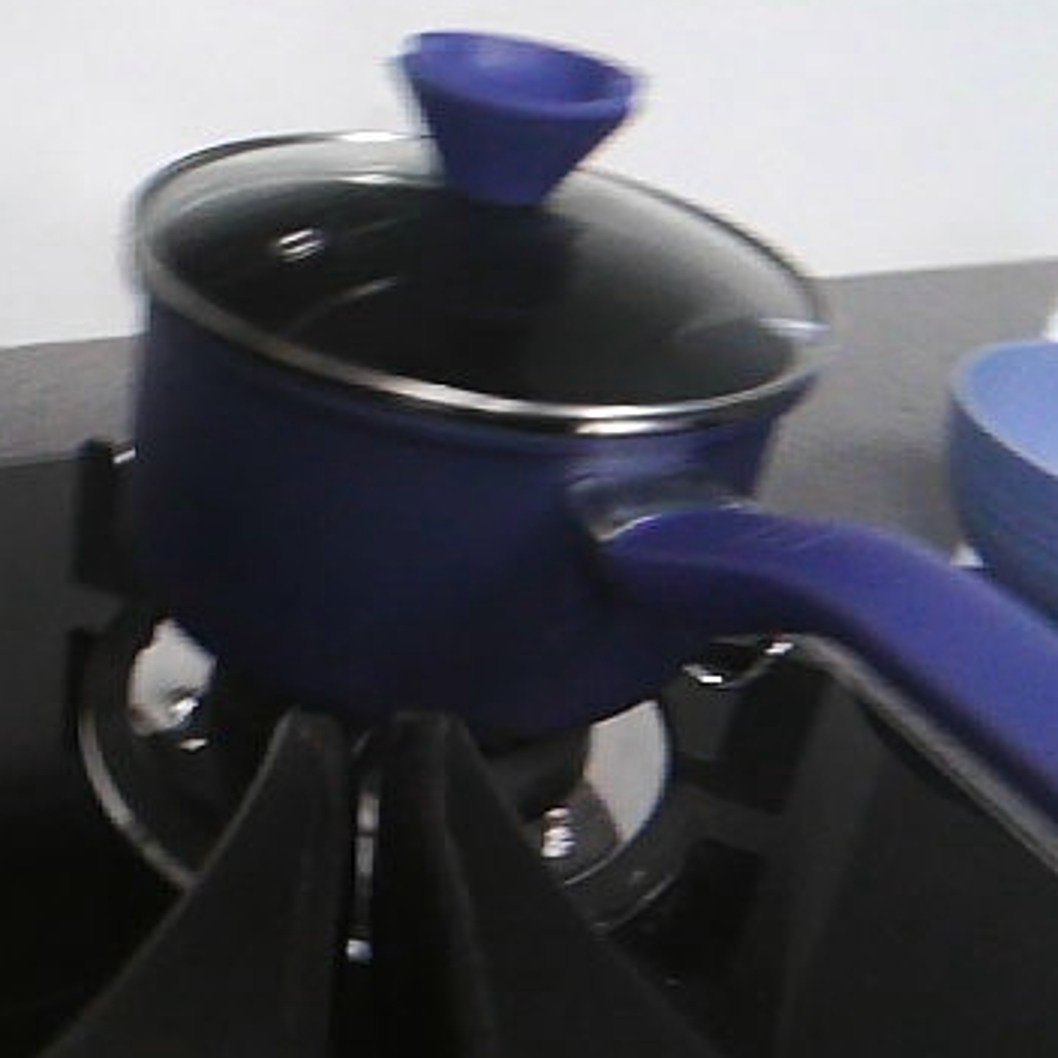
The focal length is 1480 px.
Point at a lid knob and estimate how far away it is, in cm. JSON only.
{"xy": [515, 109], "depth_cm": 31.0}
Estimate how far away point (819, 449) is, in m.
0.613
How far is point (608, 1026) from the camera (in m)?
0.073
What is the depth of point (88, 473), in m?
0.423
